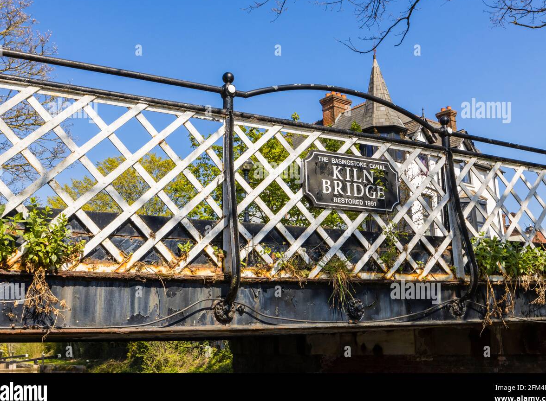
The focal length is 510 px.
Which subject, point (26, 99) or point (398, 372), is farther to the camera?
point (398, 372)

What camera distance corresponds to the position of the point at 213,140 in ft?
15.2

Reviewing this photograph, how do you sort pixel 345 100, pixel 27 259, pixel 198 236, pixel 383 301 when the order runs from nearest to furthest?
pixel 27 259 < pixel 198 236 < pixel 383 301 < pixel 345 100

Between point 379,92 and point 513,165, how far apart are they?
2188cm

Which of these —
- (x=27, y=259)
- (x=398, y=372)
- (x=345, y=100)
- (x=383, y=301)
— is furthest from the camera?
(x=345, y=100)

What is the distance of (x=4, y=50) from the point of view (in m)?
4.06

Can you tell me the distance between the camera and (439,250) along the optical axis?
5.88m

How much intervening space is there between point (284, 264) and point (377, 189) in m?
1.46

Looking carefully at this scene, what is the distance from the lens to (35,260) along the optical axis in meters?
3.72

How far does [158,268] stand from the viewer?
14.2 ft

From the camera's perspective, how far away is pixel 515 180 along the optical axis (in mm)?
6891

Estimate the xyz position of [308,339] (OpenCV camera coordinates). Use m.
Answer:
(0.67, 2.58, 9.53)

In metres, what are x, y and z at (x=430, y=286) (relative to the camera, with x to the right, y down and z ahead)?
(1.75, 0.96, 5.69)

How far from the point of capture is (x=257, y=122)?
5.07 metres

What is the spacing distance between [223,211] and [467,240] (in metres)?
3.03

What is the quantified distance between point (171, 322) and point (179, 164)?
4.46ft

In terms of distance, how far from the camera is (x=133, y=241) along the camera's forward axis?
4.32 meters

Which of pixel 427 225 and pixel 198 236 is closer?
pixel 198 236

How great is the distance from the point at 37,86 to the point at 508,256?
217 inches

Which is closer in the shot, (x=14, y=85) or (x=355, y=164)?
(x=14, y=85)

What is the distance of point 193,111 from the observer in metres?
4.68

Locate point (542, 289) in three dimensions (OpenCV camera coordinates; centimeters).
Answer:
(343, 114, 651)

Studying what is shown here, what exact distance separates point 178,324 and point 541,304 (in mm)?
4857
